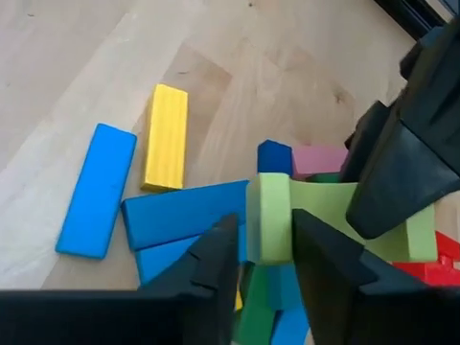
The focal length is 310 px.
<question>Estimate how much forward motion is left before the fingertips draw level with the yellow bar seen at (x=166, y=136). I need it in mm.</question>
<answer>Still 102 millimetres.</answer>
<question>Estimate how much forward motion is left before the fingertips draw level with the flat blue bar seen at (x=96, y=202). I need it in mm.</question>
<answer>Still 56 millimetres.</answer>
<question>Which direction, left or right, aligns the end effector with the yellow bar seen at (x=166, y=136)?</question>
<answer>It's left for the yellow bar seen at (x=166, y=136).</answer>
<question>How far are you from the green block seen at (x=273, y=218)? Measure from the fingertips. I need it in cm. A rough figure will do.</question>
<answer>1 centimetre from the fingertips.</answer>
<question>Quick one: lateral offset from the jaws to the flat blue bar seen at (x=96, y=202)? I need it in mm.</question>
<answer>About 84 millimetres left, I think.</answer>
